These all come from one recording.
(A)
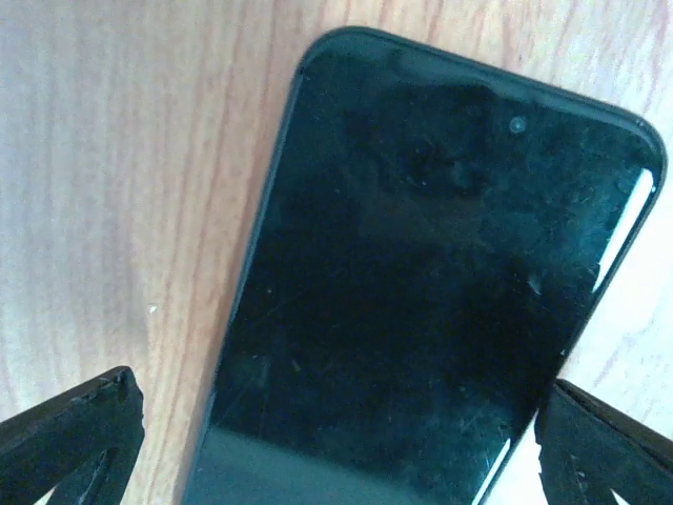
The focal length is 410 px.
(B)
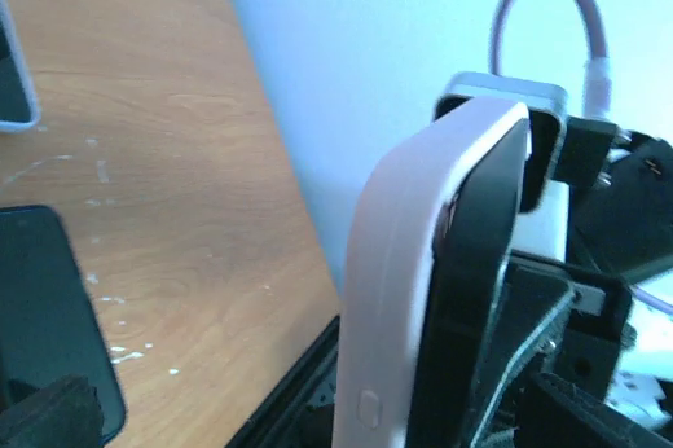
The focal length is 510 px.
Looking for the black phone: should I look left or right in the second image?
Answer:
Left.
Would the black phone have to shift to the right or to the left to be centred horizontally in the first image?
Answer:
Left.
